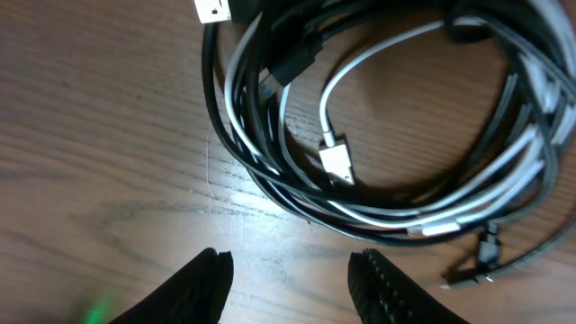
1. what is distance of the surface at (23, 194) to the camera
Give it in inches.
About 6.7 inches from the camera.
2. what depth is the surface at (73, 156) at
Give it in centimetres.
Depth: 15.7 centimetres.
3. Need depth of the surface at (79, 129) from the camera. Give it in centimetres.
14.9 centimetres or so.
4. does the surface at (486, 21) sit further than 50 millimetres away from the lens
yep
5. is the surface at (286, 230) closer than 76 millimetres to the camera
nope
